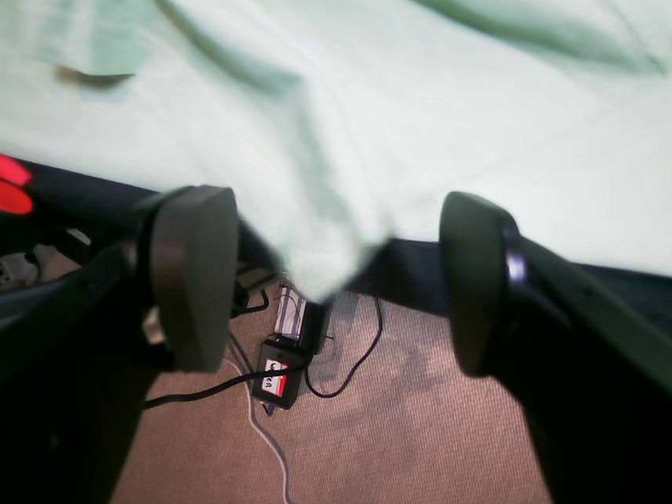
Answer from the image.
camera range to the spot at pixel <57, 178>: 20 centimetres.
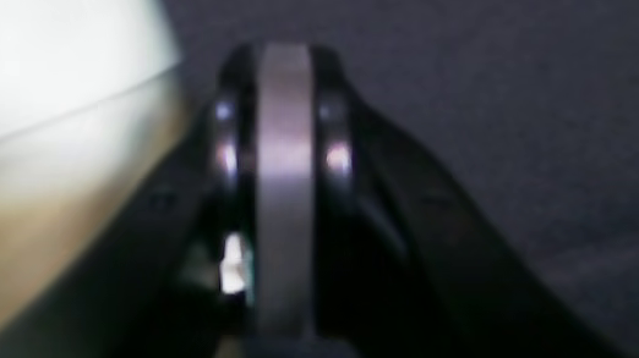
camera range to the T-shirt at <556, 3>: 17 centimetres.
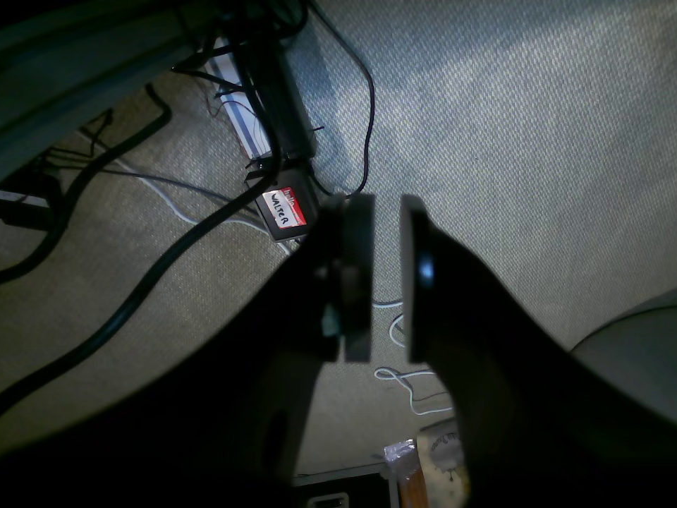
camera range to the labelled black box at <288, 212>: 65 centimetres.
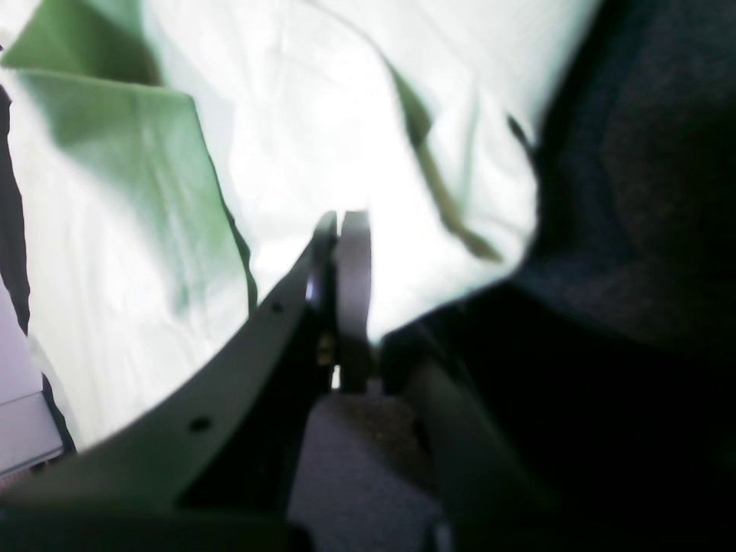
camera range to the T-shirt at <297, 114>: 12 centimetres.
